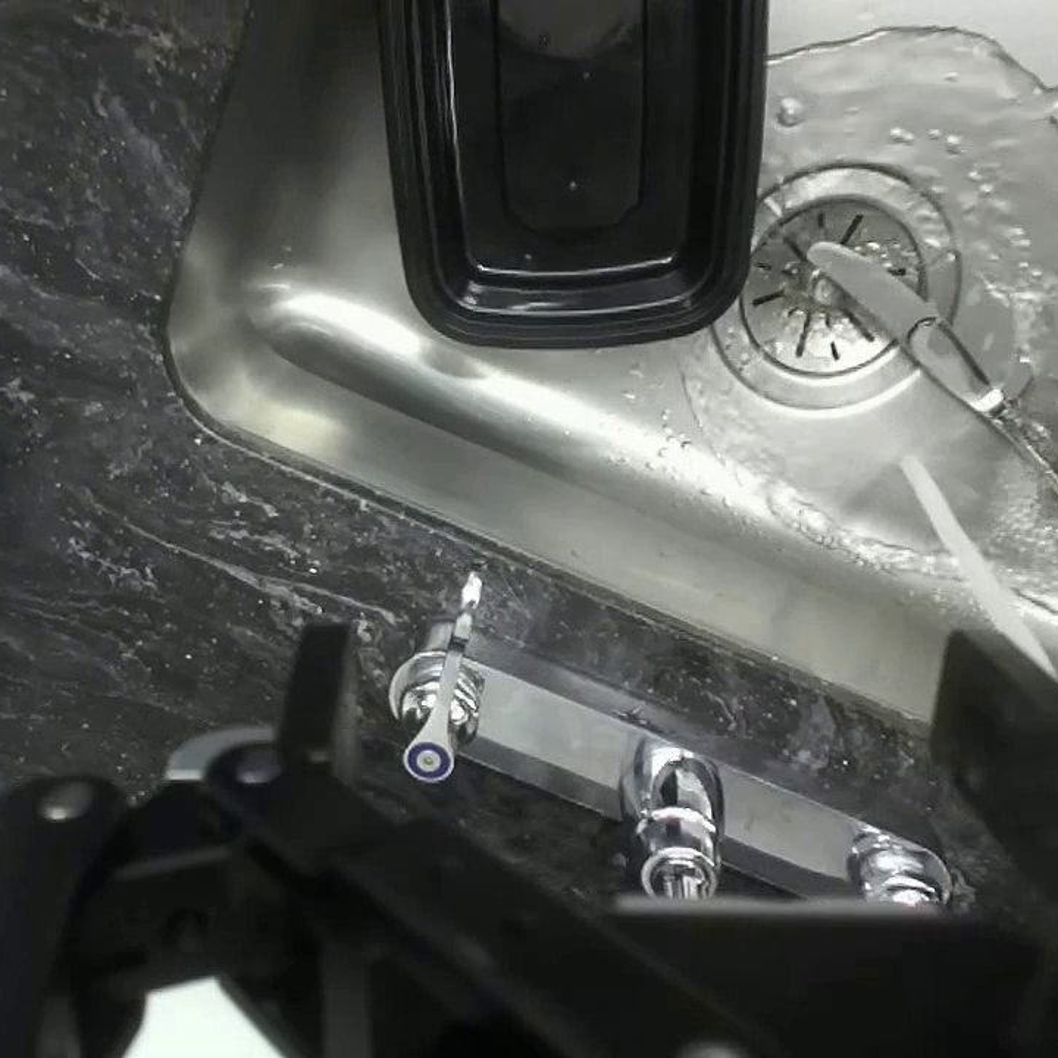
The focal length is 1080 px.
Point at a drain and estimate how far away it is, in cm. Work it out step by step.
Position in the image: (804, 347)
Endpoints: (802, 405), (887, 173)
Span in the image = sqrt((887 - 802)^2 + (405 - 173)^2) = 247 px
Real span ≈ 11.3 cm
Depth = focal length * real span / span in the image = 1080 * 11.3 / 247 = 49.4 cm
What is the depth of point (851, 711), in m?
0.441
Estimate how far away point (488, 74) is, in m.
0.477
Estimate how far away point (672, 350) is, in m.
0.533
